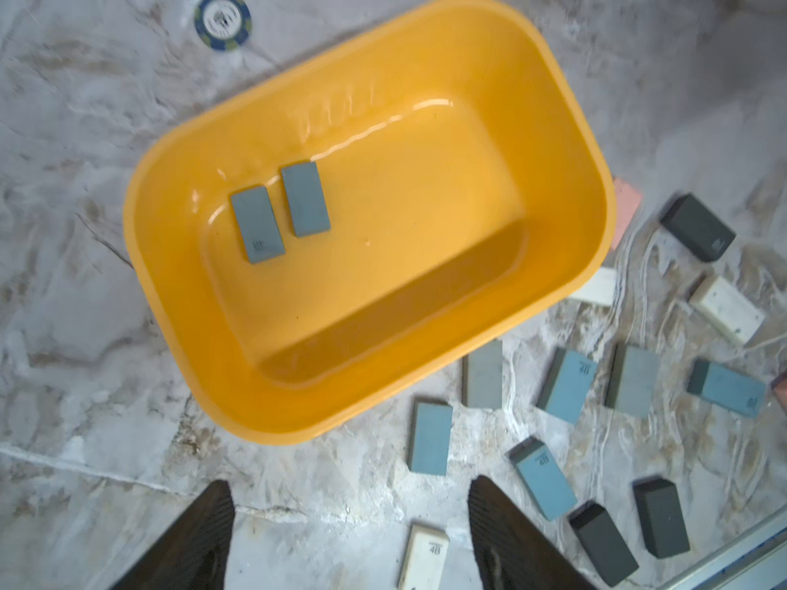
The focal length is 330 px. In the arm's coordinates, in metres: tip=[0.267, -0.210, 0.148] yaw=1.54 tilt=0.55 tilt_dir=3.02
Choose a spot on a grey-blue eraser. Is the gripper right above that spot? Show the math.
Grey-blue eraser: pixel (299, 177)
Where the gripper would land: (344, 426)
Offset right in the picture ≈ -0.027 m
Offset up in the picture ≈ 0.141 m
Picture right, in the arm's axes = (cos(yaw), sin(yaw)) = (cos(1.54), sin(1.54)) = (0.031, 1.000)
Picture up, in the arm's axes = (-sin(yaw), cos(yaw)) = (-1.000, 0.031)
Move = offset right × picture right + offset up × picture up = -0.027 × (0.031, 1.000) + 0.141 × (-1.000, 0.031) = (-0.142, -0.023) m
New position = tip + move = (0.267, -0.210) + (-0.142, -0.023) = (0.125, -0.233) m
Length of the move = √((-0.142)² + (-0.023)²) = 0.144 m
Lined up (within 0.02 m)? 0.144 ≥ 0.02, so no
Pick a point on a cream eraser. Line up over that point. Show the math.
Cream eraser: pixel (424, 562)
Where the gripper would land: (344, 426)
Offset right in the picture ≈ 0.055 m
Offset up in the picture ≈ -0.098 m
Picture right, in the arm's axes = (cos(yaw), sin(yaw)) = (cos(1.54), sin(1.54)) = (0.031, 1.000)
Picture up, in the arm's axes = (-sin(yaw), cos(yaw)) = (-1.000, 0.031)
Move = offset right × picture right + offset up × picture up = 0.055 × (0.031, 1.000) + (-0.098) × (-1.000, 0.031) = (0.100, 0.052) m
New position = tip + move = (0.267, -0.210) + (0.100, 0.052) = (0.367, -0.158) m
Length of the move = √(0.100² + 0.052²) = 0.113 m
Lined up before moving (within 0.02 m)? 0.113 ≥ 0.02, so no
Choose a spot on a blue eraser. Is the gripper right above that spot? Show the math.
Blue eraser: pixel (726, 388)
Where the gripper would land: (344, 426)
Offset right in the picture ≈ 0.270 m
Offset up in the picture ≈ 0.007 m
Picture right, in the arm's axes = (cos(yaw), sin(yaw)) = (cos(1.54), sin(1.54)) = (0.031, 1.000)
Picture up, in the arm's axes = (-sin(yaw), cos(yaw)) = (-1.000, 0.031)
Move = offset right × picture right + offset up × picture up = 0.270 × (0.031, 1.000) + 0.007 × (-1.000, 0.031) = (0.001, 0.270) m
New position = tip + move = (0.267, -0.210) + (0.001, 0.270) = (0.268, 0.060) m
Length of the move = √(0.001² + 0.270²) = 0.270 m
Lined up (within 0.02 m)? 0.270 ≥ 0.02, so no
